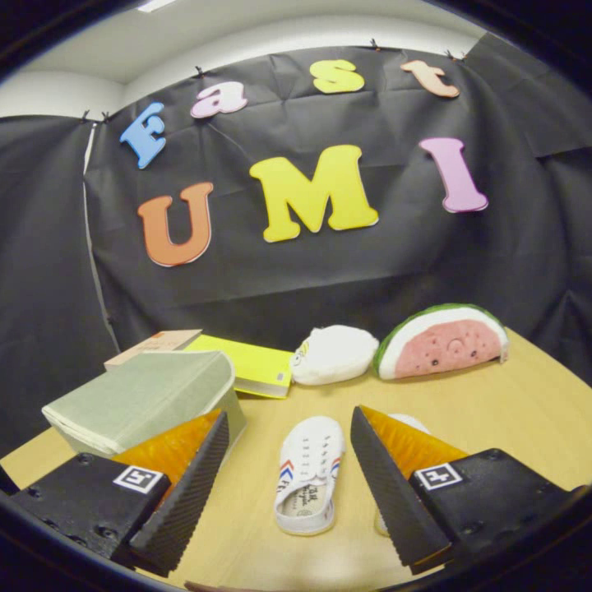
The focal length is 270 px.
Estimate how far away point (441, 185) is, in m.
0.654
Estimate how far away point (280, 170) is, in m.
0.737
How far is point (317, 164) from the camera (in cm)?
71.4
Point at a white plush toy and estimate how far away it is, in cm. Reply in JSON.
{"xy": [332, 358], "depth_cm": 51.9}
